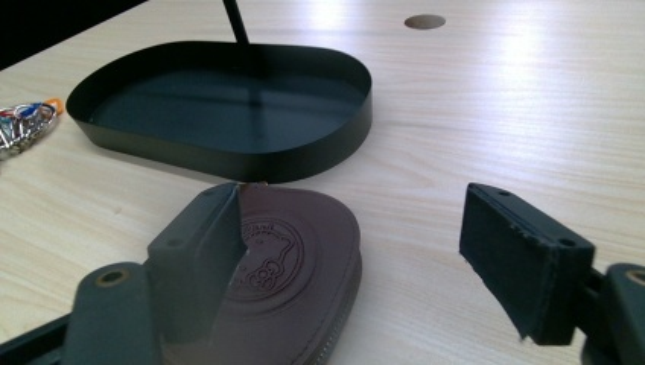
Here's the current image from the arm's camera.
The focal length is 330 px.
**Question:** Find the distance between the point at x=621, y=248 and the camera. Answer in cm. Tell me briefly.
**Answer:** Its depth is about 17.4 cm.

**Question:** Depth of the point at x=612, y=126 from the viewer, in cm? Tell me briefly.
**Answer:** I'd estimate 23.7 cm.

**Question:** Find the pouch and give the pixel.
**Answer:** x=305, y=257

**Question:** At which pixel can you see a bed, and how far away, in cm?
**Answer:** I can't spot any bed.

